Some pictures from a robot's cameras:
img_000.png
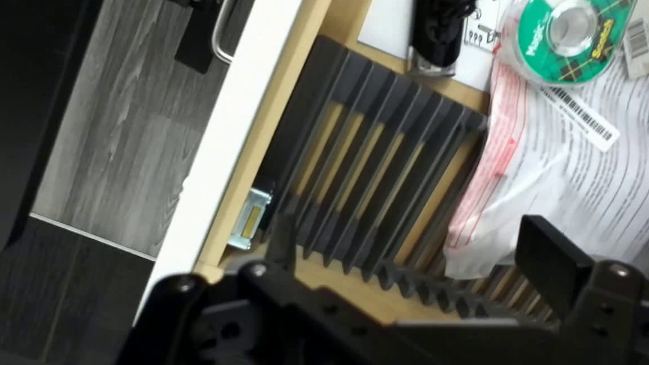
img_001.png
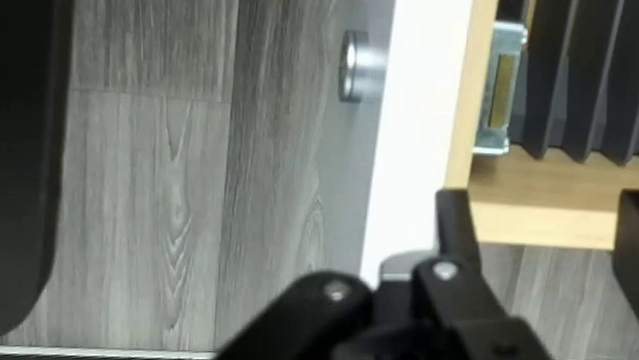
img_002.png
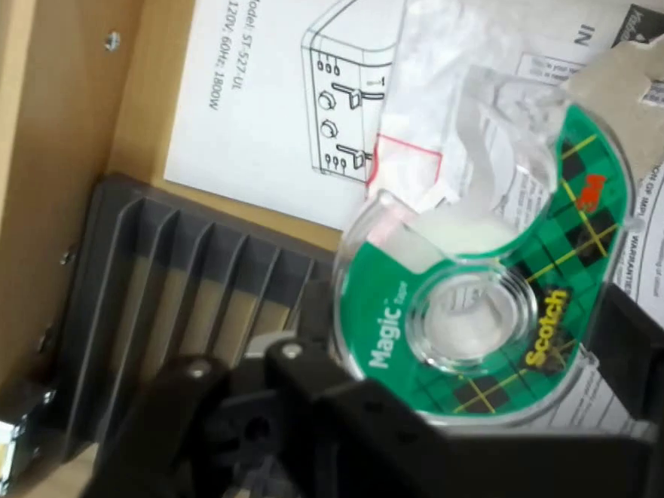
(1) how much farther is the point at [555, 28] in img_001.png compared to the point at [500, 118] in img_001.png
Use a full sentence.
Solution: Along the viewing axis, the point at [555, 28] in img_001.png lies beyond the point at [500, 118] in img_001.png by 3.6 centimetres.
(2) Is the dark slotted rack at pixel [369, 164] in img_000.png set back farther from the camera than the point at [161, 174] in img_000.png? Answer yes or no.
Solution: No
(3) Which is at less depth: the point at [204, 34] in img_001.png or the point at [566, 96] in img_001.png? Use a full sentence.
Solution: In the depth comparison of the point at [204, 34] in img_001.png and the point at [566, 96] in img_001.png, the closer one is the point at [566, 96] in img_001.png.
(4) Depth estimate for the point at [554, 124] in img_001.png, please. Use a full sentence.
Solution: The point at [554, 124] in img_001.png lies at roughly 26.8 centimetres from the camera.
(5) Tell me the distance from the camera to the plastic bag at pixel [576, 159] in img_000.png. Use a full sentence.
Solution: The plastic bag at pixel [576, 159] in img_000.png is at a depth of 28.8 centimetres.
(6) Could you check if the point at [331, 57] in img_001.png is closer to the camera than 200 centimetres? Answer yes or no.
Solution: Yes
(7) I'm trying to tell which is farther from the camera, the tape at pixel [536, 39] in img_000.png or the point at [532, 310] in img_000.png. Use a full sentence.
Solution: From the camera's viewpoint, the farther of the tape at pixel [536, 39] in img_000.png and the point at [532, 310] in img_000.png is the point at [532, 310] in img_000.png.
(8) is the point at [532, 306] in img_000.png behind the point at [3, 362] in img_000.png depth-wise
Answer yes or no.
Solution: No
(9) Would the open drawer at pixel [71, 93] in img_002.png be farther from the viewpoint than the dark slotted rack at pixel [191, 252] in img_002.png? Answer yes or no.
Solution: No
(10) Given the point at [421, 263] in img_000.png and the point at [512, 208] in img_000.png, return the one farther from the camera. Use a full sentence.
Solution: Of the point at [421, 263] in img_000.png and the point at [512, 208] in img_000.png, the camera is farther from the point at [421, 263] in img_000.png.
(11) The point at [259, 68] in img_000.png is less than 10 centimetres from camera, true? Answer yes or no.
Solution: No
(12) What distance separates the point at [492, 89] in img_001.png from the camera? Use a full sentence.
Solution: The distance from the camera to the point at [492, 89] in img_001.png is 21.4 centimetres.
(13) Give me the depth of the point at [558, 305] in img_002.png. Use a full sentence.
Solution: The scene depth at the point at [558, 305] in img_002.png is 15.6 centimetres.
